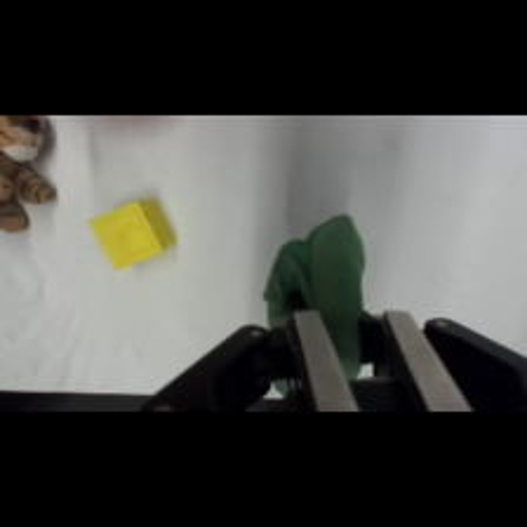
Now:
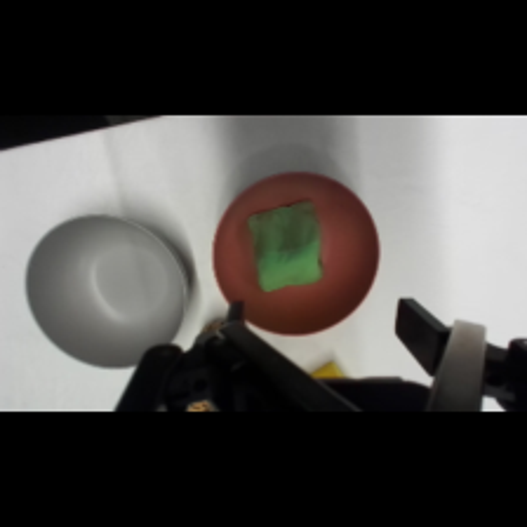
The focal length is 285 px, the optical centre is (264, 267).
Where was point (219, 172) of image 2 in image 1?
out of view
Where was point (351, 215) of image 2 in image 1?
out of view
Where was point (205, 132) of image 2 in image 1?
out of view
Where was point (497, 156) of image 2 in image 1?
out of view
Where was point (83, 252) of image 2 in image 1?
out of view
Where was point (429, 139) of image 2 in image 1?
out of view
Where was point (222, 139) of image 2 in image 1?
out of view
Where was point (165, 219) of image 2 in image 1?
out of view
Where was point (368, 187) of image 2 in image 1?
out of view
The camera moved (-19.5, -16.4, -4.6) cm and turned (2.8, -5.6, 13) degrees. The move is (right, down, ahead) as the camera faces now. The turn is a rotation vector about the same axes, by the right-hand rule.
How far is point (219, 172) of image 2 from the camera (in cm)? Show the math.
Same point in image 1: out of view, so can't triangulate
Depth by eye ≈ 33.3 cm
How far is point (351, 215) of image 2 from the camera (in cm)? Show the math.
Same point in image 1: out of view, so can't triangulate
Depth by eye ≈ 30.8 cm
